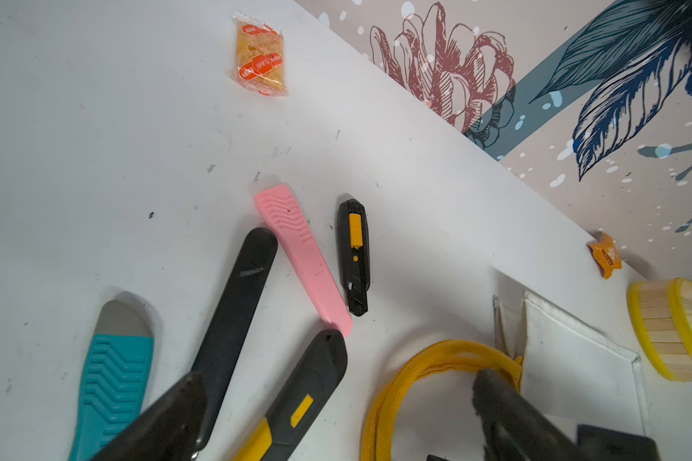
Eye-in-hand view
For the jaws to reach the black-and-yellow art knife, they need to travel 24 mm to the left, 106 mm down and 66 mm forward.
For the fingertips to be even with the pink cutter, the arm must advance 151 mm.
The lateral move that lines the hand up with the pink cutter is 29 mm to the left.
